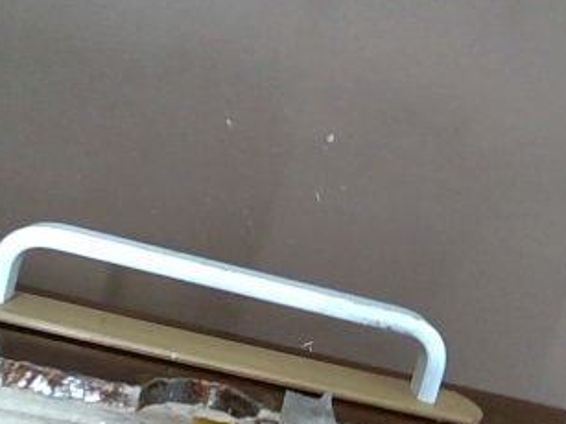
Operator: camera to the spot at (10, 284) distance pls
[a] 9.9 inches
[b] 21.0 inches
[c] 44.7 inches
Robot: a
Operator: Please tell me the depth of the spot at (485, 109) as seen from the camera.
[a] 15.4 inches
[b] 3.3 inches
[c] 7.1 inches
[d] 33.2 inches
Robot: a
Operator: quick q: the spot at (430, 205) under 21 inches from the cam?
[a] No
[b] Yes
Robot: b
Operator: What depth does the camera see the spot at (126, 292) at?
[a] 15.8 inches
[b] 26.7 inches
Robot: a
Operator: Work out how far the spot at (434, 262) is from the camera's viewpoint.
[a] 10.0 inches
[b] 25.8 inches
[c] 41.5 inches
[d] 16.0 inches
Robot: d
